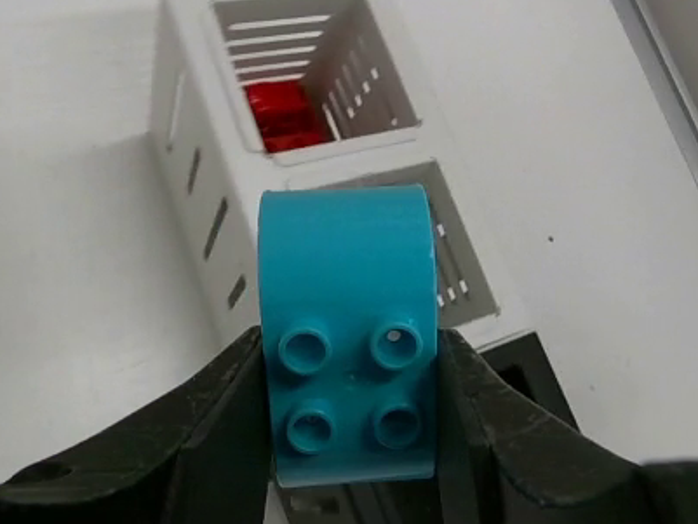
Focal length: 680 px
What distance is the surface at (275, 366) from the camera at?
The surface at (275, 366) sits about 12.8 centimetres away.
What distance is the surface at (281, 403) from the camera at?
The surface at (281, 403) sits about 12.9 centimetres away.
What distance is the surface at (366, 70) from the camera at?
The surface at (366, 70) sits about 33.9 centimetres away.
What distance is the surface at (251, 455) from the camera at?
The surface at (251, 455) sits about 11.4 centimetres away.
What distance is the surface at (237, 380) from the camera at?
The surface at (237, 380) sits about 11.2 centimetres away.
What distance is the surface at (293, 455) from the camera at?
The surface at (293, 455) sits about 13.0 centimetres away.
